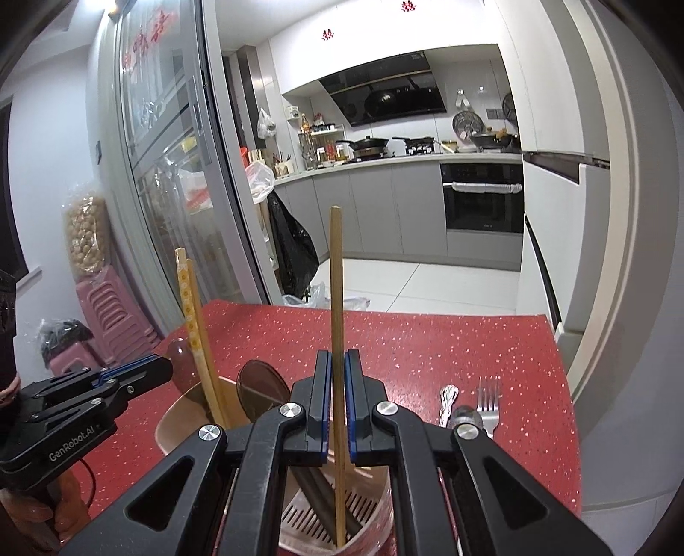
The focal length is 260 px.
- Point to a silver utensil handle, then give the depth in centimetres.
- (448, 400), 25.7 centimeters
- Where in the image can you see the beige utensil caddy?
- (164, 421)
- I want to know how far the yellow patterned chopstick at (184, 291) is from the camera.
- roughly 17.2 centimeters
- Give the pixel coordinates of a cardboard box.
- I can't spot any cardboard box.
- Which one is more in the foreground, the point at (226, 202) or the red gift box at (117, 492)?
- I don't see a red gift box.
